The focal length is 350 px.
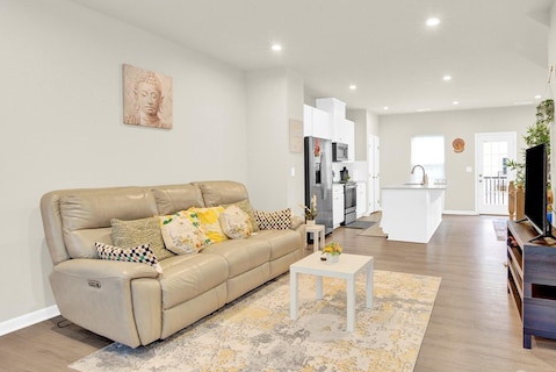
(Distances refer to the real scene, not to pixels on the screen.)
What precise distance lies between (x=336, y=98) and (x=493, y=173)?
182 inches

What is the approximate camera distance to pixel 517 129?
7867mm

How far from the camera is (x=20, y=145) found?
2912 mm

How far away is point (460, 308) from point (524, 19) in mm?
2867

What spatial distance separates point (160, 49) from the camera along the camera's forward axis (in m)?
3.95

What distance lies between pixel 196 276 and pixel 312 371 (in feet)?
3.57

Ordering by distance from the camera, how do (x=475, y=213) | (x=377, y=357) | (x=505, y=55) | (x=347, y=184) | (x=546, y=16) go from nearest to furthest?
1. (x=377, y=357)
2. (x=546, y=16)
3. (x=505, y=55)
4. (x=347, y=184)
5. (x=475, y=213)

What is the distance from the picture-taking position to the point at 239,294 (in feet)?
10.5

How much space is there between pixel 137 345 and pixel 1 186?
1597 mm

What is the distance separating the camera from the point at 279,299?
3287mm

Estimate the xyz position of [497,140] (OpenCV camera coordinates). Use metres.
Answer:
(5.47, -1.14, 8.09)

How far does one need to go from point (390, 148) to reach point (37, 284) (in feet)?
27.4

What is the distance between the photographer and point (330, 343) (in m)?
2.44

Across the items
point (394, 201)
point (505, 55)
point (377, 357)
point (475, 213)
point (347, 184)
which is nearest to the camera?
point (377, 357)

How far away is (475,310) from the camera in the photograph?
2.83 m

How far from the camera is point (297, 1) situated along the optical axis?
9.85 feet

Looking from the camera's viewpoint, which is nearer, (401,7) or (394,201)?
(401,7)

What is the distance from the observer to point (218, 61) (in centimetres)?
474

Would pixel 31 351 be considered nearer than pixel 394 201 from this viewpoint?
Yes

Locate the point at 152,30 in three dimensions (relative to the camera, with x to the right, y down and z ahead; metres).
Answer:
(-1.32, -1.66, 3.78)

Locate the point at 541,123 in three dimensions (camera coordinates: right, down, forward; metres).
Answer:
(2.75, -0.65, 3.34)

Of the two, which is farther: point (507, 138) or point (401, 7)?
point (507, 138)

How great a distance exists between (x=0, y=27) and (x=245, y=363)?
3.02 metres
